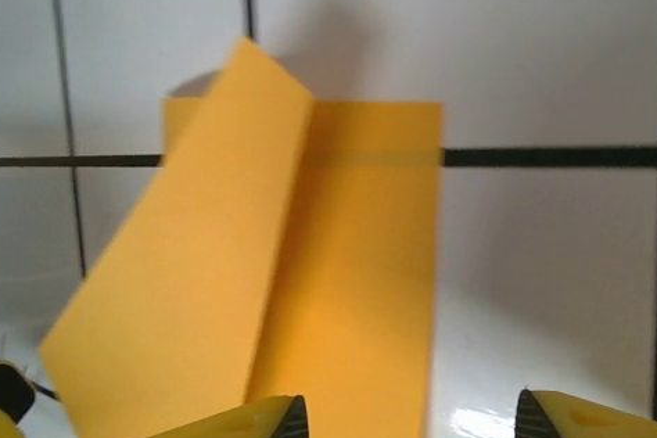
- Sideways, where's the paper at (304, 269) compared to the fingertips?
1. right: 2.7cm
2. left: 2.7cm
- 2.
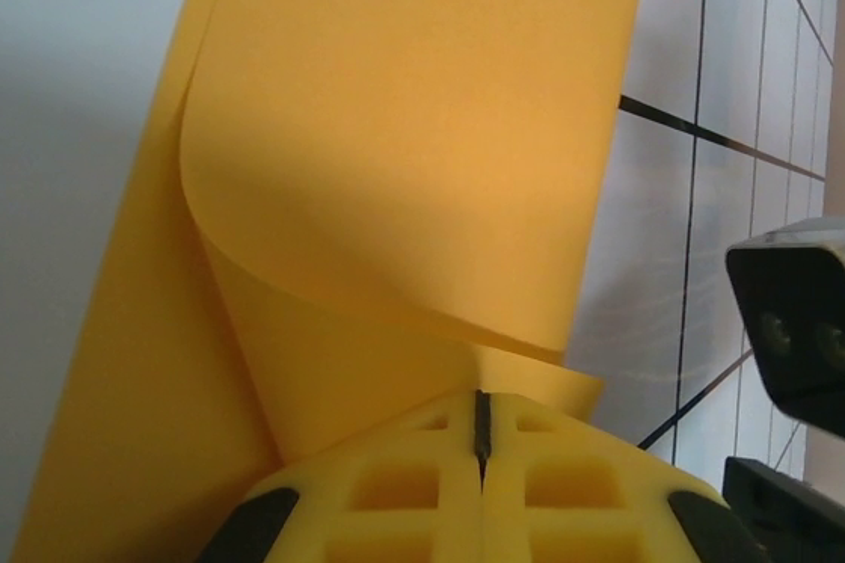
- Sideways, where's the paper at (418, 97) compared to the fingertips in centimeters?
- Left: 1.0cm.
